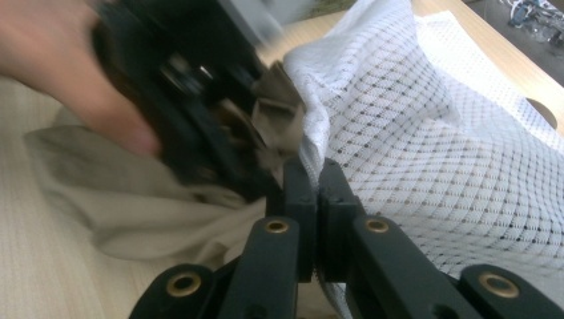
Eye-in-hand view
### Less than 14 cm from the camera: is that where pixel (166, 251) is?
No

### Tell me the distance between pixel (166, 251) and pixel (327, 257). No need to be exact. Reply in plain English.
Pixel (166, 251) and pixel (327, 257) are 15 cm apart.

### Is pixel (120, 185) out past 40 cm from the camera?
No

### how far away is pixel (120, 27) from the camera in this shot
No need to be exact. Reply in plain English.
From the lens, pixel (120, 27) is about 12 cm away.

### Estimate the extra distance from the camera to pixel (105, 305) compared with pixel (327, 257). No need to be exact. Reply in plain English.
With pixel (327, 257) set to zero depth, pixel (105, 305) sits at 10 cm.

### Distance of pixel (65, 237) from camera < 30 cm?
Yes

### the depth at pixel (119, 273)? No need to be exact. Reply in plain English.
The picture puts pixel (119, 273) at a depth of 19 cm.

